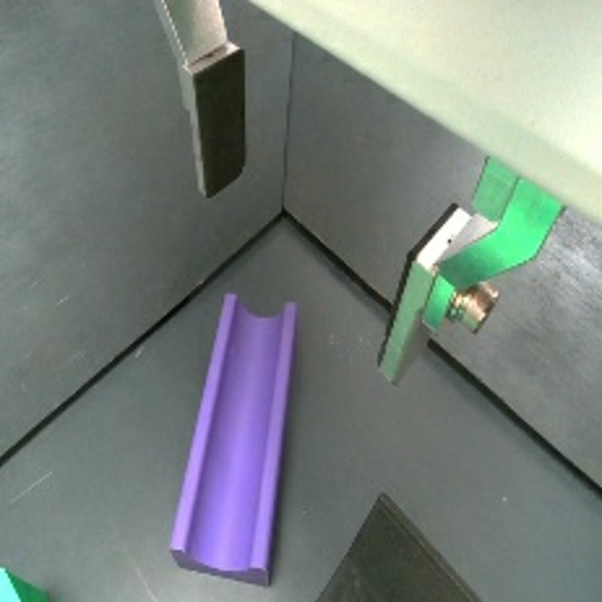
(1) Teleop here, how wide is the tall purple plastic arch block at 225,519 so I can set the jaws, in inches?
Solution: 2.2
